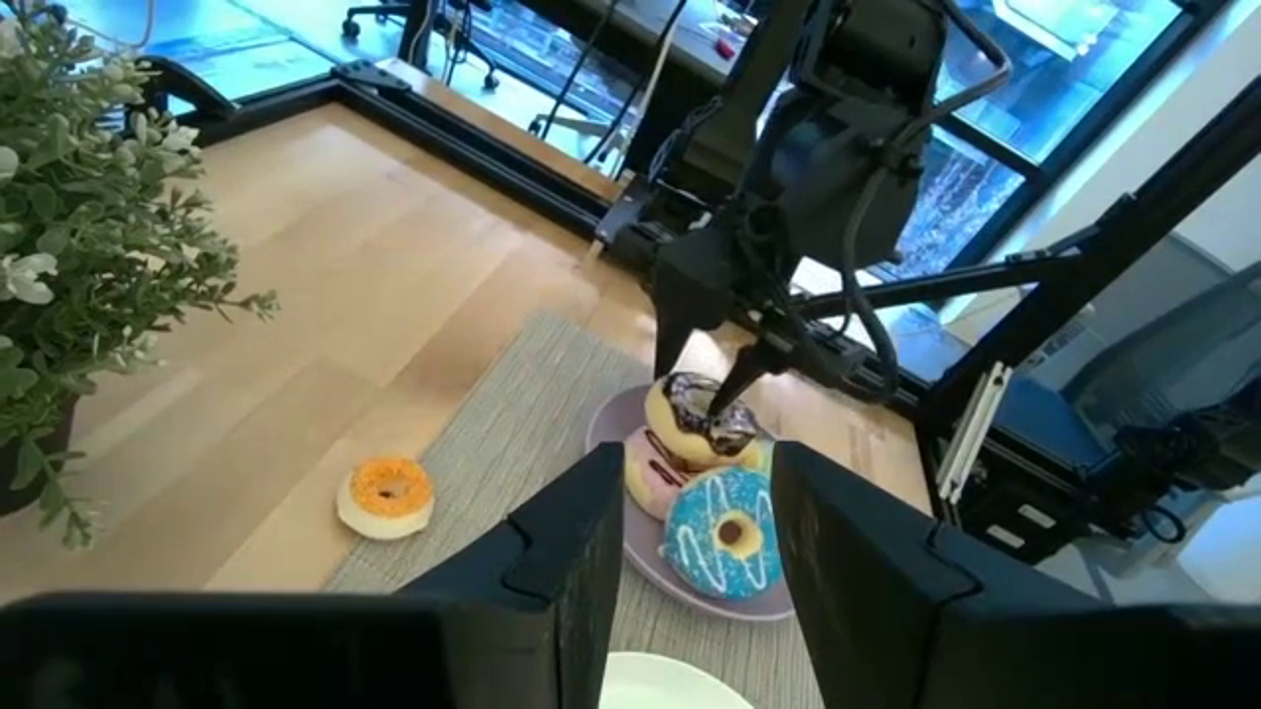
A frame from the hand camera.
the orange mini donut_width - 5.0 cm
